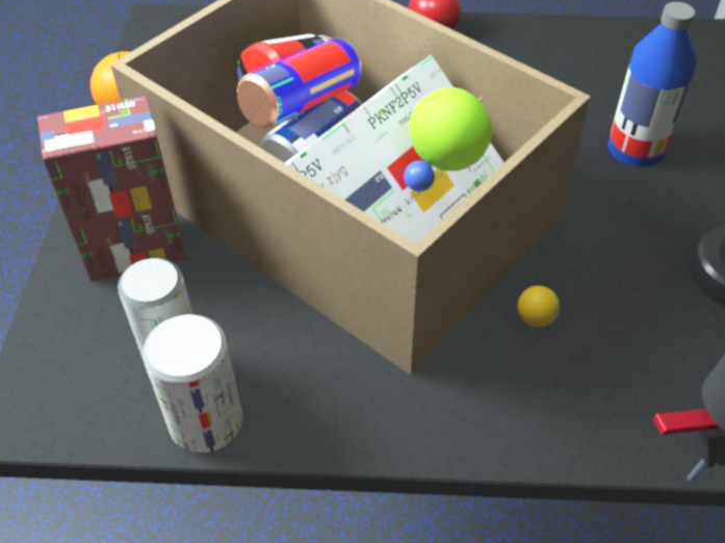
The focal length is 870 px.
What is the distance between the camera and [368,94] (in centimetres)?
102.4

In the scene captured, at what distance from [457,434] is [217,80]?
472 millimetres

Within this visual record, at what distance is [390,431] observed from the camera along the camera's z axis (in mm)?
784

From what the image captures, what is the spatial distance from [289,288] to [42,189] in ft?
4.246

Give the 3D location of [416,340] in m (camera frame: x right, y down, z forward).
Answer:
(0.049, 0.062, 0.788)

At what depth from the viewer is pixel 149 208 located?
0.848 metres

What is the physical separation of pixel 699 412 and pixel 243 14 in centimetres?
64.0

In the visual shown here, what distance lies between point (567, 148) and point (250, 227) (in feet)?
1.042

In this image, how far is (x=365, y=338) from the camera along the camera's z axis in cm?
84.0

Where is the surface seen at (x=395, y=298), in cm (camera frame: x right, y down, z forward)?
(2.9, 2.3, 75.4)

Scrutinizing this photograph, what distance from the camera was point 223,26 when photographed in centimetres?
93.4

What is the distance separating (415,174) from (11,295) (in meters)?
1.240

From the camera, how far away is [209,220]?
0.916 metres

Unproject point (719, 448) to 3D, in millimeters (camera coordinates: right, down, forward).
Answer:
(233, 116, 566)

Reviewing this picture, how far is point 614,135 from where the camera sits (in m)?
1.001

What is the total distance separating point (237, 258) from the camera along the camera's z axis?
918 mm

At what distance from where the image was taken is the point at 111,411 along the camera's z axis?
80.0 cm
